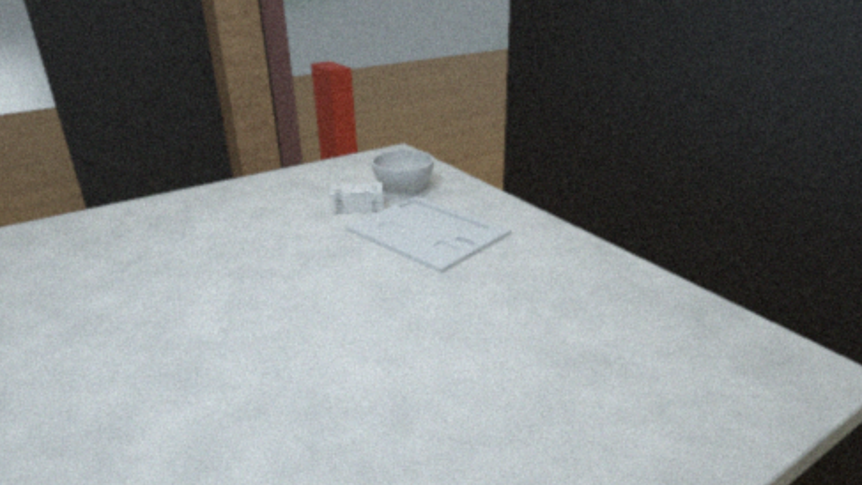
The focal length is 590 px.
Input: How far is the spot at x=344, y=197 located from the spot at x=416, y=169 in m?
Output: 0.14 meters
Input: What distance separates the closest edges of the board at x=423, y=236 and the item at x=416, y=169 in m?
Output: 0.02 meters
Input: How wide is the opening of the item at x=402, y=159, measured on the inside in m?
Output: 0.11 meters
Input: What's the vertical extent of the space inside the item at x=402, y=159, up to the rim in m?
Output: 0.05 meters
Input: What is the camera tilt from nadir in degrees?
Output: 63°
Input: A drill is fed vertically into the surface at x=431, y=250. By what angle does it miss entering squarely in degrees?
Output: 1°
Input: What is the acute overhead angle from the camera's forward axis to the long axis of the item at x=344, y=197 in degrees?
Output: 84°
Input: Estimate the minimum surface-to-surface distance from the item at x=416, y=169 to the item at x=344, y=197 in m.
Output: 0.02 meters
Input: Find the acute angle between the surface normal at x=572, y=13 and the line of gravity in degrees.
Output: 90°
